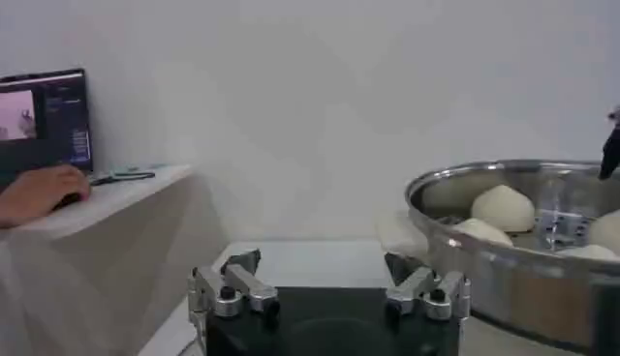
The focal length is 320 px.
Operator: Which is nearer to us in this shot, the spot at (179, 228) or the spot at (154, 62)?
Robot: the spot at (154, 62)
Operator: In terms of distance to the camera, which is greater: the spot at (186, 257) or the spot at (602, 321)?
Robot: the spot at (186, 257)
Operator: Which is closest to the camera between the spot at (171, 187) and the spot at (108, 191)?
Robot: the spot at (108, 191)
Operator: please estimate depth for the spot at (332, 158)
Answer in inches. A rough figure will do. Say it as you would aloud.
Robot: twenty-nine inches
